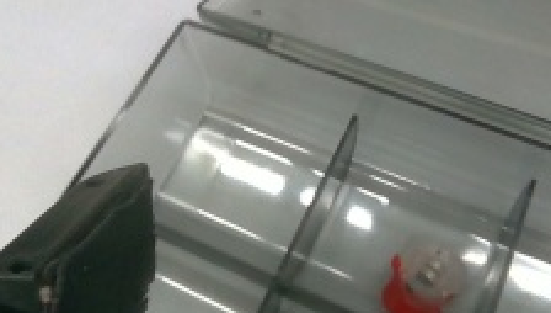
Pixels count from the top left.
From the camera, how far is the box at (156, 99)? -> 0.18 m
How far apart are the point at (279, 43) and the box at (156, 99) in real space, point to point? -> 0.05 m
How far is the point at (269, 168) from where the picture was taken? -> 0.20 m
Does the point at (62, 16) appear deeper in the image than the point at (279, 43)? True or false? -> true
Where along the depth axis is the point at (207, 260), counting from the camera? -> 0.18 m
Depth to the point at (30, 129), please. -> 0.22 m
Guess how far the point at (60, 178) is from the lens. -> 0.21 m
